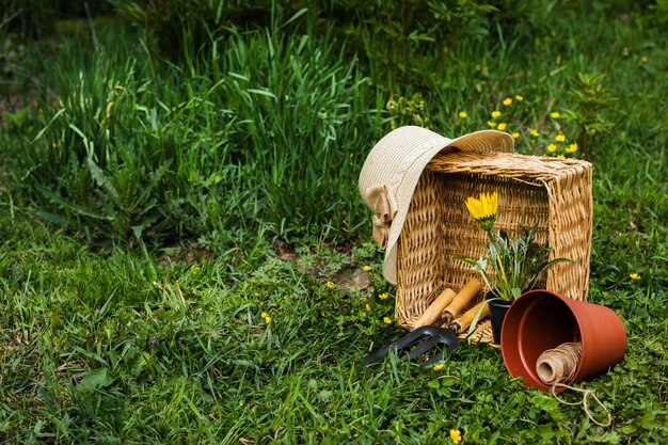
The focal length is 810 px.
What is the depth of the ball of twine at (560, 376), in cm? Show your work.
Opposite edges: (566, 342), (602, 427)
Physical size ~ 27.5 cm
Size in the image = sqrt((602 - 566)**2 + (427 - 342)**2) = 92 px
Distance from the camera = focal length * physical size / size in the image = 810 * 27.5 / 92 = 242.1 cm
